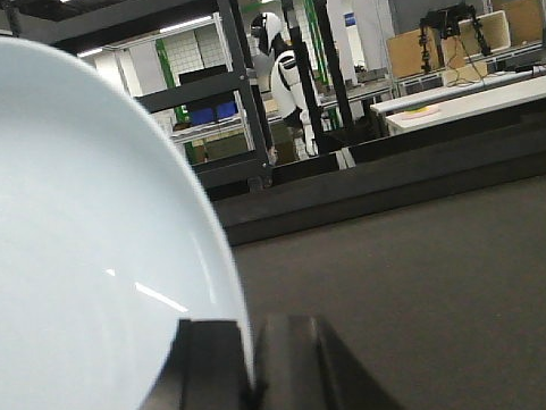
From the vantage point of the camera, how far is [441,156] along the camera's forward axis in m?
1.026

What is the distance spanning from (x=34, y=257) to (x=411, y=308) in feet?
1.804

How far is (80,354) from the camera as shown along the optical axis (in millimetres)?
149

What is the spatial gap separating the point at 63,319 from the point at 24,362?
1.6 centimetres

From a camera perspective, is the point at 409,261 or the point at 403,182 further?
the point at 403,182

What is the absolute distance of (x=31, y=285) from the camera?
0.153m

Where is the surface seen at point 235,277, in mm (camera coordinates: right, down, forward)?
(-9, 18, 140)

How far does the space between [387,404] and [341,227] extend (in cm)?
94.6

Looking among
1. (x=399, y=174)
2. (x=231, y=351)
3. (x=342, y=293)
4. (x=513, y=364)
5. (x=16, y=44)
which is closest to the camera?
(x=231, y=351)

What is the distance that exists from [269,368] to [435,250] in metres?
0.735

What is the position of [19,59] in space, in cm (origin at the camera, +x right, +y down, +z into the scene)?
(-6.8, -3.9, 14.9)

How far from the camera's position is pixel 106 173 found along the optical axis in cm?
15.5

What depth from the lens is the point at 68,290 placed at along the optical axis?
152 mm

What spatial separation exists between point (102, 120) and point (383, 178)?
36.47 inches

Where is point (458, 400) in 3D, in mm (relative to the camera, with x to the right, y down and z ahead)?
(151, 160, 470)

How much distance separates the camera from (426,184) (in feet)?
3.379

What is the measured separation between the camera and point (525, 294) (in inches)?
23.90

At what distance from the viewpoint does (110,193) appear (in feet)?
0.508

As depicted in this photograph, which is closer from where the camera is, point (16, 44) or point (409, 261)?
point (16, 44)

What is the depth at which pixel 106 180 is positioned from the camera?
0.155 m

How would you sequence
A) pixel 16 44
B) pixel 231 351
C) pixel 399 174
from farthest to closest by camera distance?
pixel 399 174, pixel 16 44, pixel 231 351

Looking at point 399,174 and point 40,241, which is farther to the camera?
point 399,174

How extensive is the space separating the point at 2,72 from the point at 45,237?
0.047 meters
